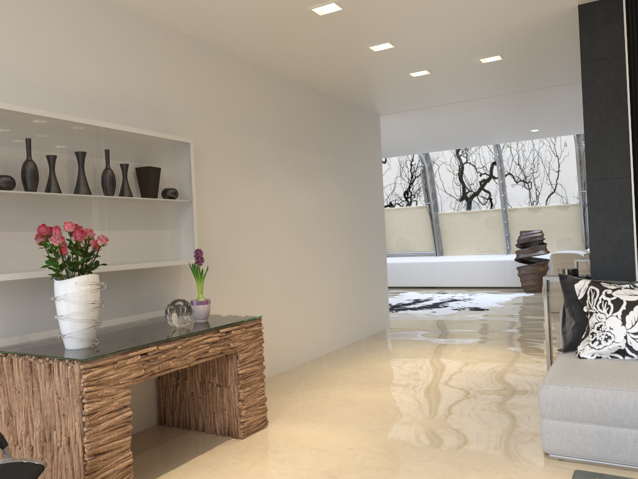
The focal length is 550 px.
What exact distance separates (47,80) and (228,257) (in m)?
1.96

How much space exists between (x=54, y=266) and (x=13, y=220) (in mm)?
346

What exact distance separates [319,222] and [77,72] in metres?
3.09

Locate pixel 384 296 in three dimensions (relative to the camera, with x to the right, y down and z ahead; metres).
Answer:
(0.88, 0.77, 7.44)

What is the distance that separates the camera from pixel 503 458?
304 cm

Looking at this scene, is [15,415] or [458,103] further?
[458,103]

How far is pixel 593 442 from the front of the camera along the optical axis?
2.87 metres

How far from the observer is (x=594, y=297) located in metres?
3.47

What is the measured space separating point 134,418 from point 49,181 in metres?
1.68

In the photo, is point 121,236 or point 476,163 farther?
point 476,163

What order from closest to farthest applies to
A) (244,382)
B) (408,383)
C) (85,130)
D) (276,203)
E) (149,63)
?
(85,130), (244,382), (149,63), (408,383), (276,203)

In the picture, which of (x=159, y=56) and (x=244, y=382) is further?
(x=159, y=56)

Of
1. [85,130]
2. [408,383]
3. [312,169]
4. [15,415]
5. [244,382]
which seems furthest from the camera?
[312,169]

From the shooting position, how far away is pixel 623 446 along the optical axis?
2797mm

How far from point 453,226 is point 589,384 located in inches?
390

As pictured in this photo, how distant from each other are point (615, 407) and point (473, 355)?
2.80 metres

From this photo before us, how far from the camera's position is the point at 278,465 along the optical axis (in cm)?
309

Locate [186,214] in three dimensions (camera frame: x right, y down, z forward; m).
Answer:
(-0.96, -0.18, 4.00)

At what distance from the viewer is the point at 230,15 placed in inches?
158

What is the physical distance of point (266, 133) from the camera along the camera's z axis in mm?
5218

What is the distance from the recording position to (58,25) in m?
3.36

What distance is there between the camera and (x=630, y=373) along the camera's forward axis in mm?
2969

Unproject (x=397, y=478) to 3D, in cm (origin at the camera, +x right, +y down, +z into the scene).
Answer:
(41, 123, 286)
